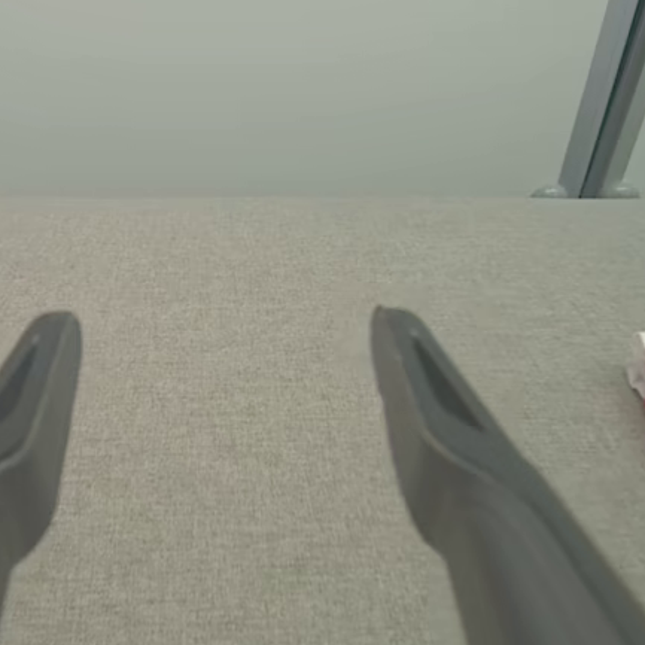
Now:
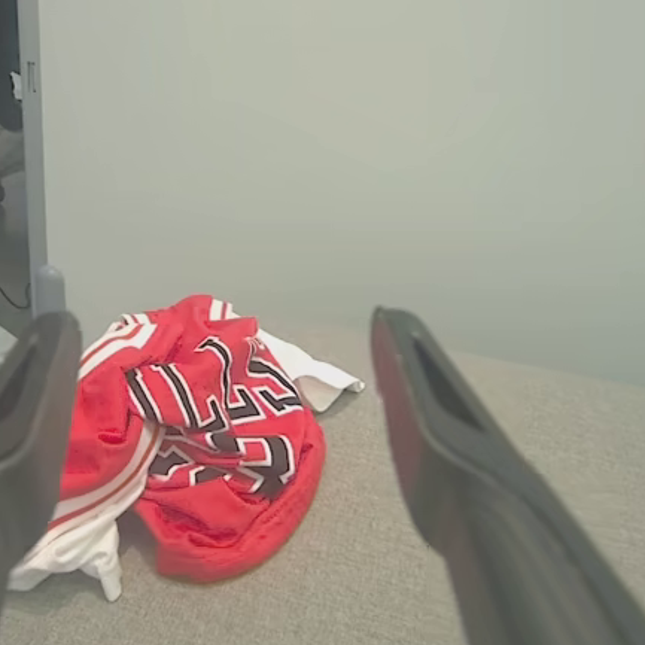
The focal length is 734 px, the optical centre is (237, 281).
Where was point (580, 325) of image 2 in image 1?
[255, 139]
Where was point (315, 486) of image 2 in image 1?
out of view
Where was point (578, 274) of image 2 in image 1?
[241, 80]
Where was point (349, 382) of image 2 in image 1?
out of view
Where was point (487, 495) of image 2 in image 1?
on the gripper
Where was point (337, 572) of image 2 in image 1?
out of view
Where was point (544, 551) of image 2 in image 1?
on the gripper
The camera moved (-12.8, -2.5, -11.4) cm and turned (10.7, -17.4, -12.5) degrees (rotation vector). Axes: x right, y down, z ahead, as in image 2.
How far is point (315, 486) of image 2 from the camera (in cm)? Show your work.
Match in image 1: out of view, so can't triangulate
Estimated depth ≈ 38.4 cm
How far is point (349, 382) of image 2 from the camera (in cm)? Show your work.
Match in image 1: out of view, so can't triangulate
Estimated depth ≈ 46.7 cm
